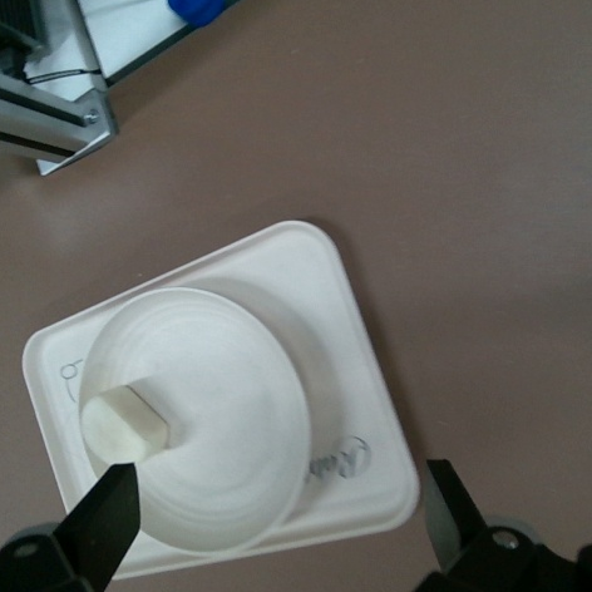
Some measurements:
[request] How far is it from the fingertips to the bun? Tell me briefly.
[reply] Around 0.23 m, I'd say.
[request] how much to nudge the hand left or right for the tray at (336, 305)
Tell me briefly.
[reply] Approximately 0.03 m right.
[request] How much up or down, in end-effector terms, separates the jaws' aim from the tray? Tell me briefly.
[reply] Looks like 0.03 m up.
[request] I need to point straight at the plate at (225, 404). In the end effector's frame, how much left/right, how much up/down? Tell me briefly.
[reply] You'd move 0.05 m left and 0.05 m down.
